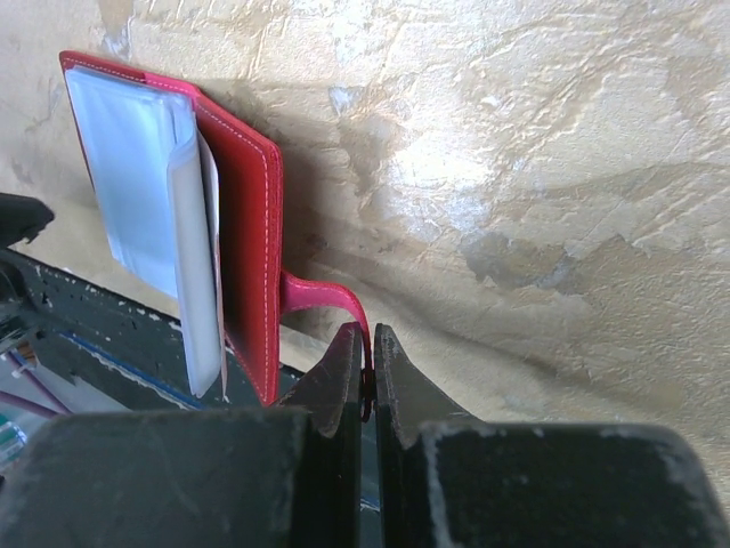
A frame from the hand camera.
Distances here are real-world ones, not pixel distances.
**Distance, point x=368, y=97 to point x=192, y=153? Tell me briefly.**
I'd say 5.3 cm.

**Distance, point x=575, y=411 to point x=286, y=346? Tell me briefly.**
I'd say 12.7 cm.

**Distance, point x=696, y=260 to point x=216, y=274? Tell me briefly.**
I'd say 13.2 cm.

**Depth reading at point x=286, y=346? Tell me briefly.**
I'd estimate 21.2 cm.

